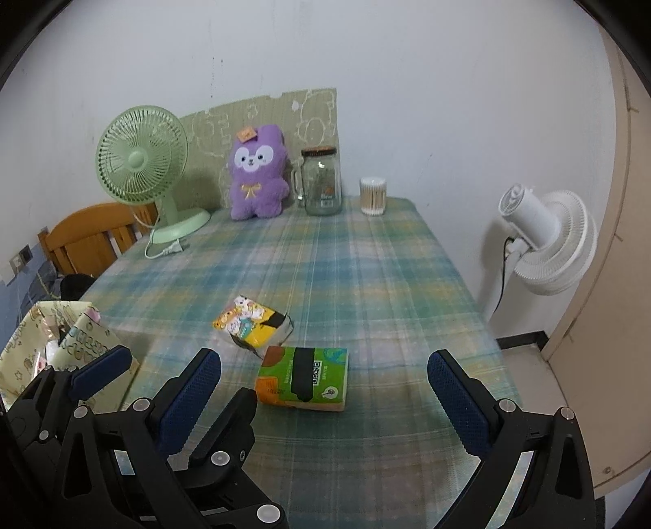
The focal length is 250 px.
farthest of the spot at (463, 420) and the spot at (123, 176)	The spot at (123, 176)
more remote of the spot at (216, 442) and the spot at (160, 193)	The spot at (160, 193)
depth of the spot at (258, 137)	488 millimetres
depth at the spot at (389, 140)	513 millimetres
